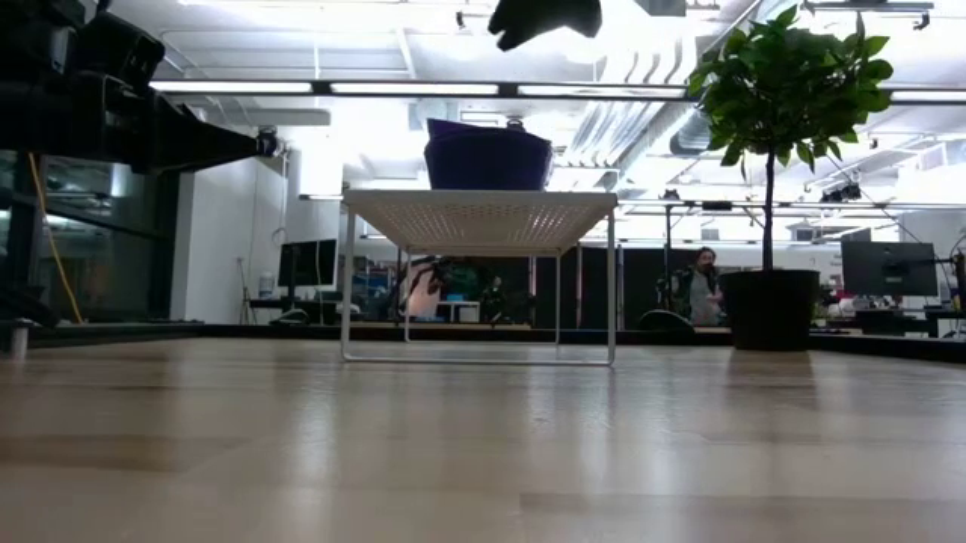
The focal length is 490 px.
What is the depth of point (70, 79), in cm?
31.1
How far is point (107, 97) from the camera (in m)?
0.372
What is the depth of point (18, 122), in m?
0.364
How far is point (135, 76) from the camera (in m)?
0.401
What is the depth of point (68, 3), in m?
0.401
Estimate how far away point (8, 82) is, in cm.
36.6
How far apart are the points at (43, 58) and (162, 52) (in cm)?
8.3
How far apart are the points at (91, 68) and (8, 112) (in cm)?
10.9
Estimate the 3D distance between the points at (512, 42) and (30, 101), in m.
0.388
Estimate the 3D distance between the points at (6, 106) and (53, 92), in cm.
3.1
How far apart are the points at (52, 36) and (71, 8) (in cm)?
3.6
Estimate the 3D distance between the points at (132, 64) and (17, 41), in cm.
7.6
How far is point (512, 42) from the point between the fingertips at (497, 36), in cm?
1.7
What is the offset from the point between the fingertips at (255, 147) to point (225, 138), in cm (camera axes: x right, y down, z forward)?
-1.3, -0.1, -2.4
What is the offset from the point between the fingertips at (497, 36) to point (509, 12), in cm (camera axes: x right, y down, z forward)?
1.0, -0.9, -2.6
